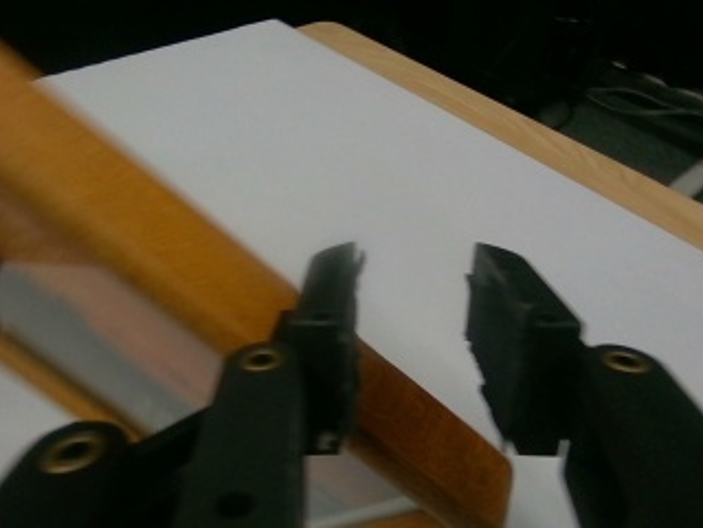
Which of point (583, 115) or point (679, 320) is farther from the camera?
point (583, 115)

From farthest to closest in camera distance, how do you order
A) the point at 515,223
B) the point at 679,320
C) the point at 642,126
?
the point at 642,126 > the point at 515,223 > the point at 679,320

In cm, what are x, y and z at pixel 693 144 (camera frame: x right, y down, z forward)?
(117.4, -41.2, 159.3)

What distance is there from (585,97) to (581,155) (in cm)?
152.0

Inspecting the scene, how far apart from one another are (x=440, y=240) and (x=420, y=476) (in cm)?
24.4

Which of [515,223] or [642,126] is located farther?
[642,126]

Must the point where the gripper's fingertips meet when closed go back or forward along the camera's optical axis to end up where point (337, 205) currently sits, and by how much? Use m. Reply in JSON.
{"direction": "forward", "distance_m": 0.235}

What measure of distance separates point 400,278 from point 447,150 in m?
0.15

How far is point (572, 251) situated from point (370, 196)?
14.7 cm

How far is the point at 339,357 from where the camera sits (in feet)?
0.24

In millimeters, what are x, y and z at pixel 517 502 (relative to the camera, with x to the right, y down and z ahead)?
(75, 107, 212)

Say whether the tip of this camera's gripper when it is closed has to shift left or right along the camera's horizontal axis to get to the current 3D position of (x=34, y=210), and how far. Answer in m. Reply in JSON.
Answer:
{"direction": "left", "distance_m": 0.082}

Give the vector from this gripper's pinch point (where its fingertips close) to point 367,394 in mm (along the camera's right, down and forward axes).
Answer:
(-9, 19, -18)

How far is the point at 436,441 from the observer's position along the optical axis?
0.320 feet

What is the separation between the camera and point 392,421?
9.4 cm

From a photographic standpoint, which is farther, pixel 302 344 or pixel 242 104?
pixel 242 104

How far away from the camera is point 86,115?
0.42 meters

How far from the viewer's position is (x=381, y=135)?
415 millimetres

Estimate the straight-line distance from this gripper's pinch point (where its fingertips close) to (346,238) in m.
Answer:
0.21

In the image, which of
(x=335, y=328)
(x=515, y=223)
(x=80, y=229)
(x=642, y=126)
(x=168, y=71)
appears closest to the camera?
(x=335, y=328)

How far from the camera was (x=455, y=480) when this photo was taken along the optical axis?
0.320 ft

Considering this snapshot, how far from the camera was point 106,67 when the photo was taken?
48.0cm

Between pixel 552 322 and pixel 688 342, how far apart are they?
0.27m

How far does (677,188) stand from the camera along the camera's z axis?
4.630 feet

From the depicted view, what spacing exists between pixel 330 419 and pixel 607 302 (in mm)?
271

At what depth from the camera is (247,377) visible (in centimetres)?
6.5

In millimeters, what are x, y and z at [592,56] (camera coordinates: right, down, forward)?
(752, -650, 1461)
